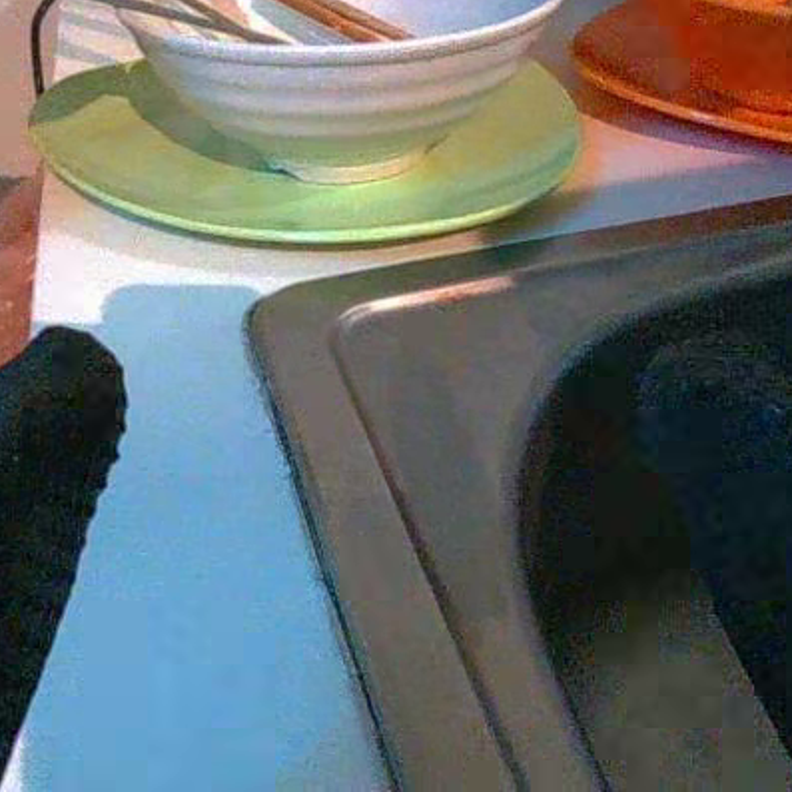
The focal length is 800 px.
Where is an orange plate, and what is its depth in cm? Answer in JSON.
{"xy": [629, 58], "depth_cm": 37.1}
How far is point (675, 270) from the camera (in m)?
0.25
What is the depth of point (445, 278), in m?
0.25
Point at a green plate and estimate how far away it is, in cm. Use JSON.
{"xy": [110, 128], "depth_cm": 33.6}
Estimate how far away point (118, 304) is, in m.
0.25
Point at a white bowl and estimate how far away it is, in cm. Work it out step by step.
Position in the image: (332, 112)
Endpoints: (148, 59), (521, 59)
Apparent size = 521 - 148 = 373 px
Actual size: about 11.8 cm
Distance = focal length * actual size / apparent size = 800 * 11.8 / 373 = 25.3 cm
